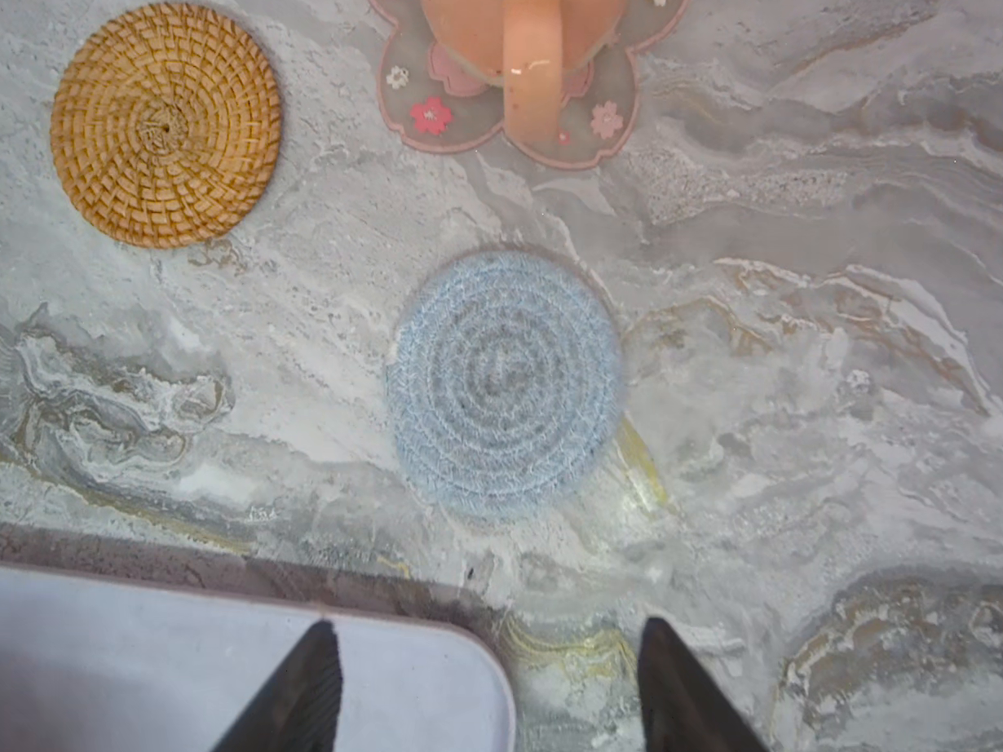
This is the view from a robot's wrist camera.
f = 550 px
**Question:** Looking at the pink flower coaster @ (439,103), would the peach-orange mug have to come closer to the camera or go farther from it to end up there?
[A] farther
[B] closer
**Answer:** [A] farther

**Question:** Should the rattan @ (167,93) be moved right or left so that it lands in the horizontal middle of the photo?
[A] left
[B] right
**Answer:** [B] right

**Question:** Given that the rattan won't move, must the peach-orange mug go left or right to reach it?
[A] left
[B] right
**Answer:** [A] left

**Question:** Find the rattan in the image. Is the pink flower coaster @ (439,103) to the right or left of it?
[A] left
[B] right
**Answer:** [B] right

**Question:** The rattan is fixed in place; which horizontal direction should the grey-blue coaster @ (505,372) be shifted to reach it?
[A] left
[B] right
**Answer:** [A] left

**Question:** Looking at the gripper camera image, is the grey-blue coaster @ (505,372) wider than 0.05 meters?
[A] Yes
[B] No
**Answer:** [A] Yes

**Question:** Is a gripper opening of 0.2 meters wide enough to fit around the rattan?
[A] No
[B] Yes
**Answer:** [B] Yes

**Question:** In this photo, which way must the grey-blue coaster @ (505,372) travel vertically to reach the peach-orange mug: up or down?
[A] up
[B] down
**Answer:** [A] up

